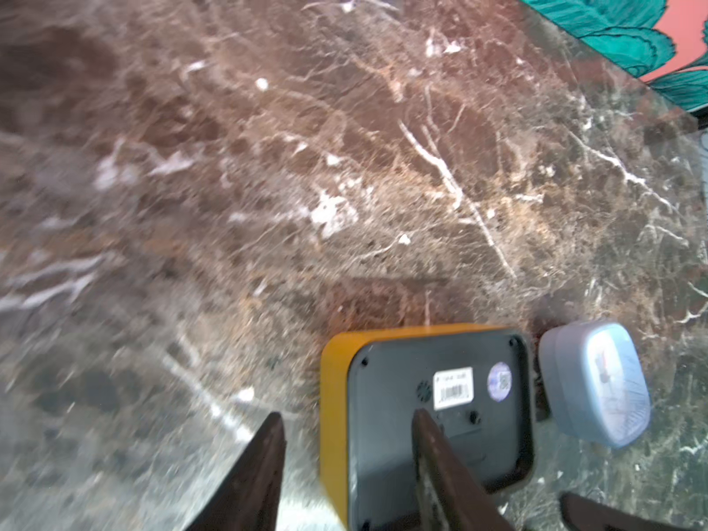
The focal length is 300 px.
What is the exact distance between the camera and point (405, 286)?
0.724ft

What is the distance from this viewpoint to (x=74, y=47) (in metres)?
0.139

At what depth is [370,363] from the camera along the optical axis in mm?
155

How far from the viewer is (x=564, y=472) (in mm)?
292

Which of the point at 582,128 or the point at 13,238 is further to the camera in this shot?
the point at 582,128

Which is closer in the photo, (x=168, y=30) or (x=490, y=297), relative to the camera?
(x=168, y=30)

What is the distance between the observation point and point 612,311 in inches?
13.97

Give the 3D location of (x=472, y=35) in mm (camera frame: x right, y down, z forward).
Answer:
(111, -202, 277)

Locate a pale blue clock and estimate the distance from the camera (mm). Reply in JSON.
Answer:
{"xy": [594, 381], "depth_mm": 247}

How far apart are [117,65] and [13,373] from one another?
5.63 inches

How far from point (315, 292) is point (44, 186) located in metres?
0.139

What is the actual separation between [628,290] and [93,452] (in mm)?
520

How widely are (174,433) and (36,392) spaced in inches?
2.32

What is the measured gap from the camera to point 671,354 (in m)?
0.419

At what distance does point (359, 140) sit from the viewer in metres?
0.211

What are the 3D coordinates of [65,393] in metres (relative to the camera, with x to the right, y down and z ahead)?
(-0.128, 0.053, 0.130)

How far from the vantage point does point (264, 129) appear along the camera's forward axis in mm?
180

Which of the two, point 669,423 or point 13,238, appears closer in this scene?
point 13,238

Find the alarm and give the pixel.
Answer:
[434, 414]
